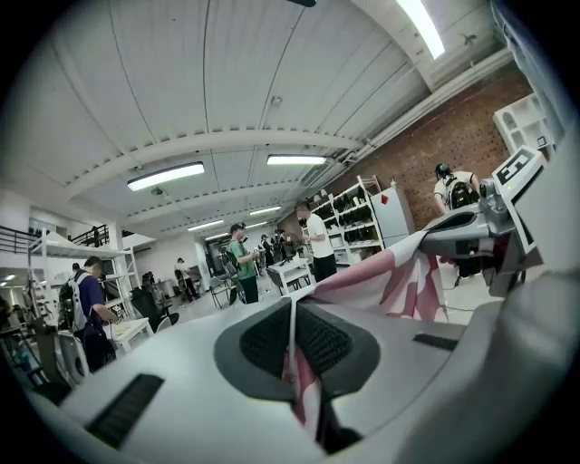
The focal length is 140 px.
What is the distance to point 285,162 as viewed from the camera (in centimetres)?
220.5

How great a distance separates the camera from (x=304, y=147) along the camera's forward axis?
245.6cm

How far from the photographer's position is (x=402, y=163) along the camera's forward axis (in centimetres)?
209.5

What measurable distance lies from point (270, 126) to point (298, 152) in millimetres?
1005

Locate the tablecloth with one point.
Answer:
(385, 277)

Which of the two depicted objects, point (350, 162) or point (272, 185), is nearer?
point (350, 162)

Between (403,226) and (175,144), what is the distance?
3.66m

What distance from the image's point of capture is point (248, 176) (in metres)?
2.94

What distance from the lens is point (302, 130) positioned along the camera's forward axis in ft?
6.55

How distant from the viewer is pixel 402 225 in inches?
78.61

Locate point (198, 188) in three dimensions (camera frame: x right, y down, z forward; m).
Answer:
(-2.035, -0.918, 2.621)

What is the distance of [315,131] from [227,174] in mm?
1916

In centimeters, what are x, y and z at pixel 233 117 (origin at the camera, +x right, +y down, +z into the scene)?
(-71.5, -143.2, 135.9)

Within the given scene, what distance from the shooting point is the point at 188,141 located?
1310mm

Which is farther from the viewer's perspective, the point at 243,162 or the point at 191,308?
the point at 191,308

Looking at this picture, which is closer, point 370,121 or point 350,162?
point 370,121

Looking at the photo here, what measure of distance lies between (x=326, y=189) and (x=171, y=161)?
13.203 feet

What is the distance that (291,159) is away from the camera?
217.2 centimetres
